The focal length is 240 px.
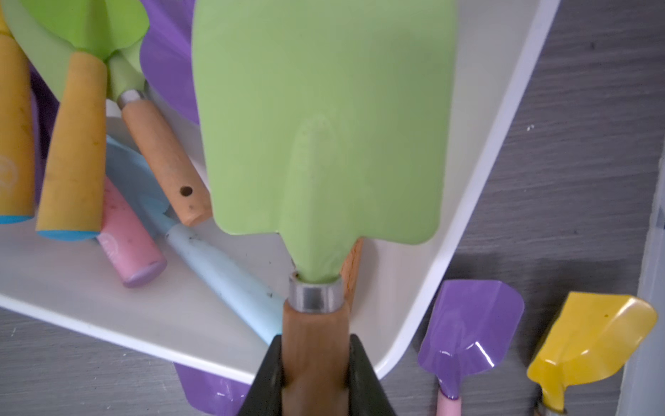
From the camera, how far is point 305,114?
0.230 feet

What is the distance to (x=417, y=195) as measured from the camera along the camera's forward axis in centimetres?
7.3

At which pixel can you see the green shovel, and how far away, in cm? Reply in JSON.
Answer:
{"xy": [321, 123], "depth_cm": 7.0}

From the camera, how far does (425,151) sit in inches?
2.74

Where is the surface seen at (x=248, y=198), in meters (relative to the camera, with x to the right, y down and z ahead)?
(-0.028, -0.003, 0.077)

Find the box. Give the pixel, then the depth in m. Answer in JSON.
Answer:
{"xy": [469, 161], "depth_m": 0.118}

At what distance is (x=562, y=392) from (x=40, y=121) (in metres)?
0.43

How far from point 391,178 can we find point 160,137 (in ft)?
0.47

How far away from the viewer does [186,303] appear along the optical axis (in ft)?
0.48

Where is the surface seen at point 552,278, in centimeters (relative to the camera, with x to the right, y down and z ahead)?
(17.5, 5.3, 20.3)

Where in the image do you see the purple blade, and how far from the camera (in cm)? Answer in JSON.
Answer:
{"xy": [469, 327], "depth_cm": 18.5}

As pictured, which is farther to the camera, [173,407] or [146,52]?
[173,407]

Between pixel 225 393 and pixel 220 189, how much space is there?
0.21 meters

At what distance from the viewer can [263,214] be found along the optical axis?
0.08 m

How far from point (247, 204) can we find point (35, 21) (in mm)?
189

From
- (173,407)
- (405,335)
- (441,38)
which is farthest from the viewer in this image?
(173,407)

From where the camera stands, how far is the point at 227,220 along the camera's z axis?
0.08 m

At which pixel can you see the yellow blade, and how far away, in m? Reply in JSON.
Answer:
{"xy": [594, 334], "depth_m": 0.200}

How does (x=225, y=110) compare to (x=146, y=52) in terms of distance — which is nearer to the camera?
(x=225, y=110)

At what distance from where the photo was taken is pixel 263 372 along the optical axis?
0.07 metres

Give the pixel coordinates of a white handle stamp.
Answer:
(1, 175)

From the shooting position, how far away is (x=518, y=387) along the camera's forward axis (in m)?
0.22
